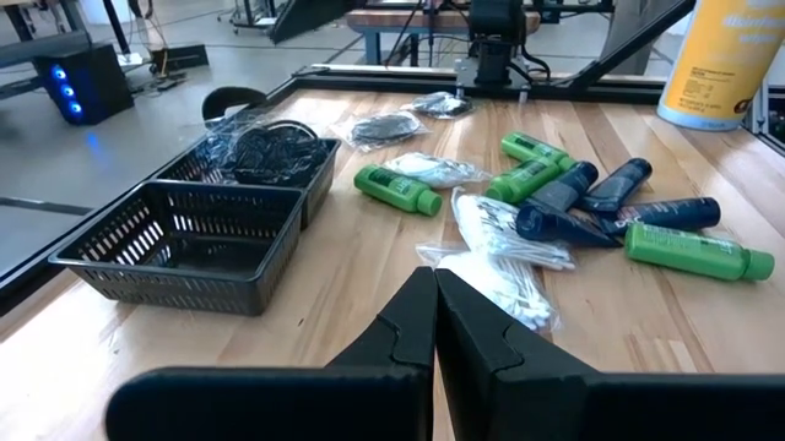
### For someone opposite the camera, to bring the green tube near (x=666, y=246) closer to the white packet near (x=439, y=172), should I say move it to your left or right?
right

### Consider two statements: the white packet near (x=439, y=172) is to the right of the green tube, and the white packet near (x=439, y=172) is to the left of the green tube. Which statement fails, the second claim or the first claim?
the first claim

### Rotating the picture 90 degrees counterclockwise, which would sit farther right, the green tube or the white packet near (x=439, y=172)?
the green tube

